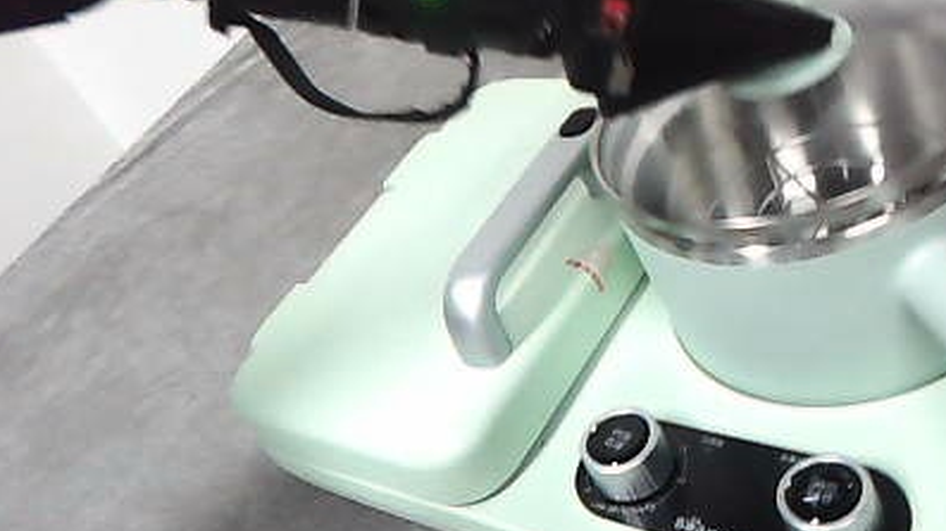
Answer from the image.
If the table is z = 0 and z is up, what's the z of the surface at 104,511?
about 0 inches
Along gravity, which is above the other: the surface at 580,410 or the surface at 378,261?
the surface at 378,261
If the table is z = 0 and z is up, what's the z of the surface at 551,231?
about 4 inches
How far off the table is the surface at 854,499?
about 3 inches
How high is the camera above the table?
about 15 inches
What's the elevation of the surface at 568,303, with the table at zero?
about 3 inches
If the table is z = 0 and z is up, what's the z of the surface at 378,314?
about 3 inches
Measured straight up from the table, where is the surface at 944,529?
about 2 inches
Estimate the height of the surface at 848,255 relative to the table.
about 5 inches
